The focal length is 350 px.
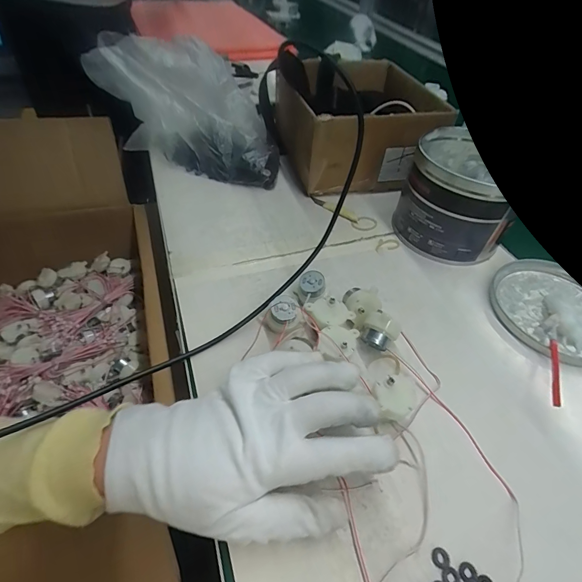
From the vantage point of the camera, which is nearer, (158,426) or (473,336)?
(158,426)

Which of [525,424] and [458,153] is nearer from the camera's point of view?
[525,424]

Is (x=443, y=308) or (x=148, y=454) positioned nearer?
(x=148, y=454)

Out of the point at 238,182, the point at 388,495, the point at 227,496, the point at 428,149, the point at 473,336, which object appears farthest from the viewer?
the point at 238,182

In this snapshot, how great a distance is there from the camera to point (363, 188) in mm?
485

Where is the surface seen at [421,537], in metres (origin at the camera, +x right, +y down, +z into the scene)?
(0.084, 0.158, 0.223)

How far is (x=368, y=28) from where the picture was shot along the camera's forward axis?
949 mm

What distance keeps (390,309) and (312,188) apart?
20.2cm

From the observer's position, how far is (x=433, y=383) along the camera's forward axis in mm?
295

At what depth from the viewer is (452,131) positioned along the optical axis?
0.40 m

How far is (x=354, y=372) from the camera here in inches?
9.95

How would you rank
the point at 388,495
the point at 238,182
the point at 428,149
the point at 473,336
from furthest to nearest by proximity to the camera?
the point at 238,182
the point at 428,149
the point at 473,336
the point at 388,495

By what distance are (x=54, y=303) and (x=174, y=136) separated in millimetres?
315

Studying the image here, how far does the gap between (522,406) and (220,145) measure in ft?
1.49

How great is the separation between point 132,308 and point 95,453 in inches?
14.68

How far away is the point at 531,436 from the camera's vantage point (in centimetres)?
27.7

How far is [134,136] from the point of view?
52.8cm

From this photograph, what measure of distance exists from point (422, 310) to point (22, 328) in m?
0.54

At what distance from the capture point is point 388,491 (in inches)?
9.48

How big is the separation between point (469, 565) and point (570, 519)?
0.09 meters

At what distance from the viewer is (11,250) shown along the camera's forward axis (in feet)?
1.90

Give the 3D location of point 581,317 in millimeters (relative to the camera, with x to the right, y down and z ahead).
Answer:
(286, 26, 342)

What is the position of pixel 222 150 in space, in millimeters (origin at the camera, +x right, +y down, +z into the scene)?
(-93, -193, 478)
